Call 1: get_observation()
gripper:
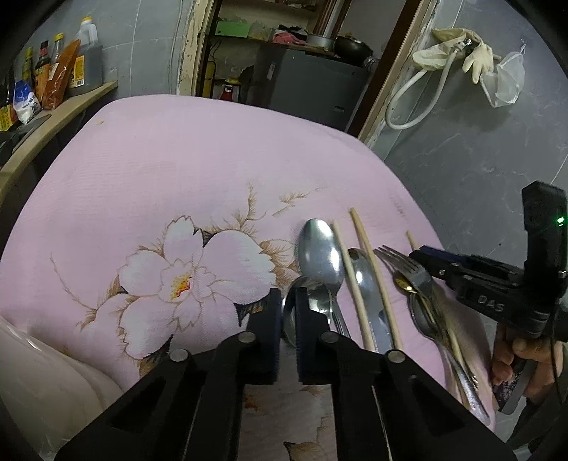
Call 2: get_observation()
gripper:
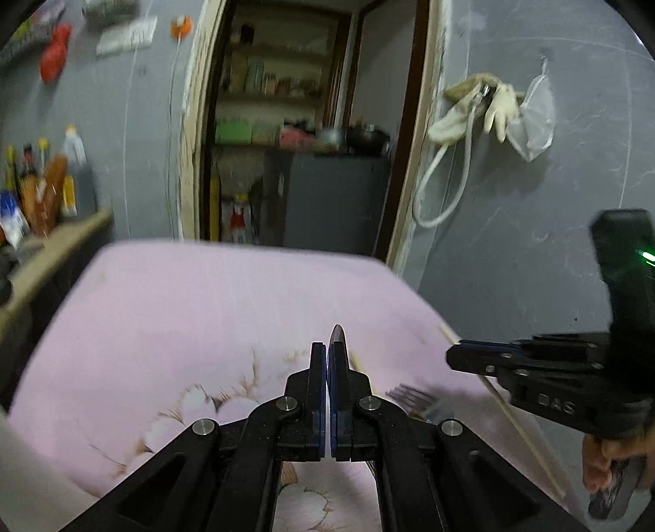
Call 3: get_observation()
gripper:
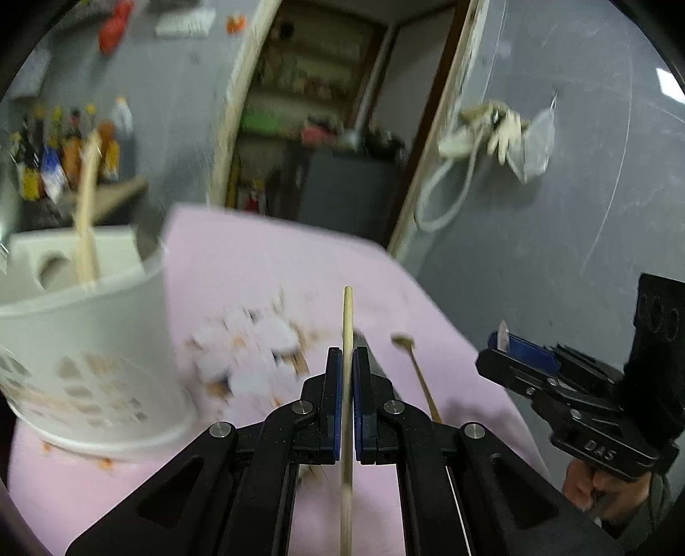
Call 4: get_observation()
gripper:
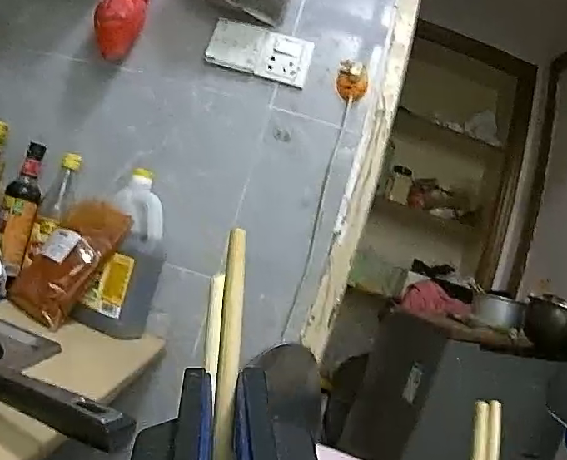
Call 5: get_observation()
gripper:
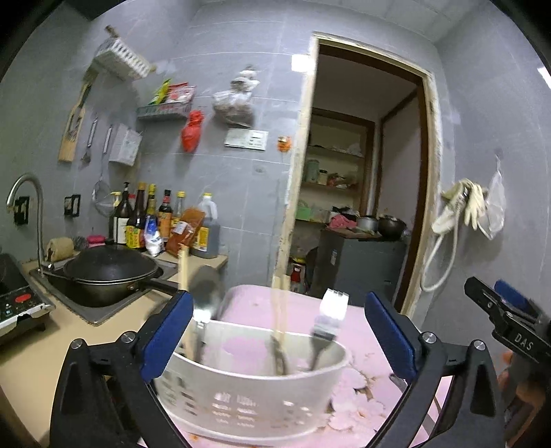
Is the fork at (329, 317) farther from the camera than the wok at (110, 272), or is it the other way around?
The wok is further away.
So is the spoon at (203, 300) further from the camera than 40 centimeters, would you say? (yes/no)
No
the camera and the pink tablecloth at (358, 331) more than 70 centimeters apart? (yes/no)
No
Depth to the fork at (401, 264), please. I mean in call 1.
16.8 centimeters or so.
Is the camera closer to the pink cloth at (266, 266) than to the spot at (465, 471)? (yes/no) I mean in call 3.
No
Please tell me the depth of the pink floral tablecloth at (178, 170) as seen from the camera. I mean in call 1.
That's 16.8 centimeters.
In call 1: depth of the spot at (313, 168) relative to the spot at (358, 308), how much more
Approximately 8.8 centimeters.
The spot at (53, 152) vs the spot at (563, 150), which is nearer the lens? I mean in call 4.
The spot at (53, 152) is closer to the camera.
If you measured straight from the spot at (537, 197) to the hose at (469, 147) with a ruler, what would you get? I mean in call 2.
The distance is about 24.5 centimeters.
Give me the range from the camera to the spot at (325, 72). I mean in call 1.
Depth: 82.2 centimeters.
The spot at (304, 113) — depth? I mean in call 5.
Looks like 81.8 centimeters.
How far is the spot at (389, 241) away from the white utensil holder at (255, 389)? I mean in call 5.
Straight line: 136.8 centimeters.
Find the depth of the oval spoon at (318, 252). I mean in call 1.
The oval spoon at (318, 252) sits about 15.0 centimeters away.
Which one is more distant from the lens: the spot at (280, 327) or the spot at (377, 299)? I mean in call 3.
It's the spot at (377, 299).
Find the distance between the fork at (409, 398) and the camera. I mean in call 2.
Roughly 19.5 centimeters.
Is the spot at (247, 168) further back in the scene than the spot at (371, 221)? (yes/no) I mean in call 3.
Yes
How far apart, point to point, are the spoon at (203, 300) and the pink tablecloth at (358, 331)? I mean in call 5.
It comes to 37.3 centimeters.
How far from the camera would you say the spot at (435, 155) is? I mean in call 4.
About 221.1 centimeters.
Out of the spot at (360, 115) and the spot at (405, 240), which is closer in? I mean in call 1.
That would be the spot at (405, 240).
